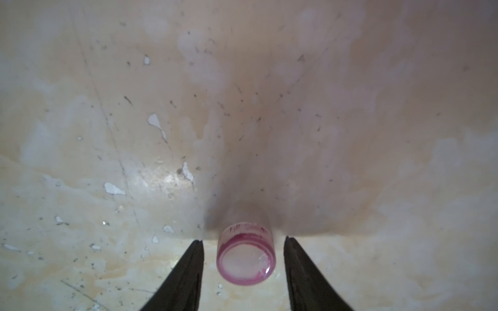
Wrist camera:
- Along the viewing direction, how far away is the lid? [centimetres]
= 9.1
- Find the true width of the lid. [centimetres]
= 3.1
